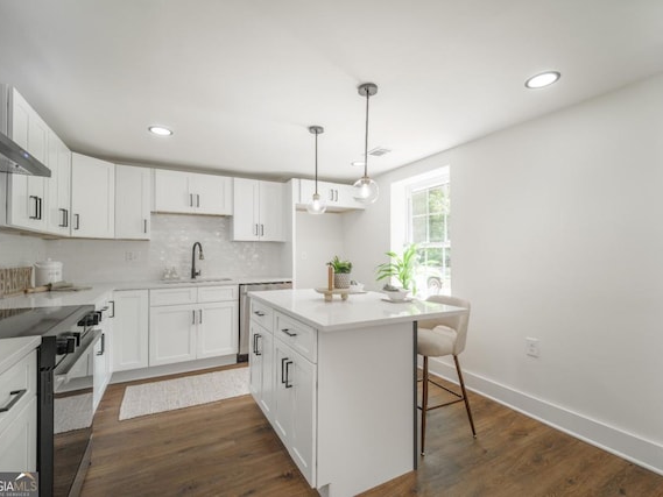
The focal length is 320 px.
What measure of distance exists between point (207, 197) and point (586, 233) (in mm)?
3679

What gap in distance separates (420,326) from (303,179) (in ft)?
8.10

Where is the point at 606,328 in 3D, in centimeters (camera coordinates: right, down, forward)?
(181, 53, 205)

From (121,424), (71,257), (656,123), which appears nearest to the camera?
(656,123)

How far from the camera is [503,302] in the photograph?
2692 millimetres

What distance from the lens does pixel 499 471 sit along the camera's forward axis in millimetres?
1815

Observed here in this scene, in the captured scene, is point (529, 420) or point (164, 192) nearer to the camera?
point (529, 420)

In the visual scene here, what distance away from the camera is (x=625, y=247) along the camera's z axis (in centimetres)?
197

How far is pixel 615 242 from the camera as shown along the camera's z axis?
2.01 meters

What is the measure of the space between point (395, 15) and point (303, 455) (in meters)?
2.21

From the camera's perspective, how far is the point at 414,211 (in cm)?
396

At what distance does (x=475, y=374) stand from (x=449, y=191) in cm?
183

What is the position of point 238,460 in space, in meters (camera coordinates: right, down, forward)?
(-0.57, 1.30, 1.94)

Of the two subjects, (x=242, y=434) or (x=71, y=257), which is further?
(x=71, y=257)

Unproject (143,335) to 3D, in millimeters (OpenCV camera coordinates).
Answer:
(-1894, 883, 3223)

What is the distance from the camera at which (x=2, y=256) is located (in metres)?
2.43

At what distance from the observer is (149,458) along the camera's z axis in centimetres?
197

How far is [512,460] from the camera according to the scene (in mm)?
1915

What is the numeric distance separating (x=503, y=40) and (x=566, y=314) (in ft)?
6.15

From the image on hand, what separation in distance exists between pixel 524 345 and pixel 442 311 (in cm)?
124

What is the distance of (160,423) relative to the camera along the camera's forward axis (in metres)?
2.38

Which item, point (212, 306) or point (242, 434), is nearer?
point (242, 434)

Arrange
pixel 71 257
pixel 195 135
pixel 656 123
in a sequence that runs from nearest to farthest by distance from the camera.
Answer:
pixel 656 123, pixel 195 135, pixel 71 257
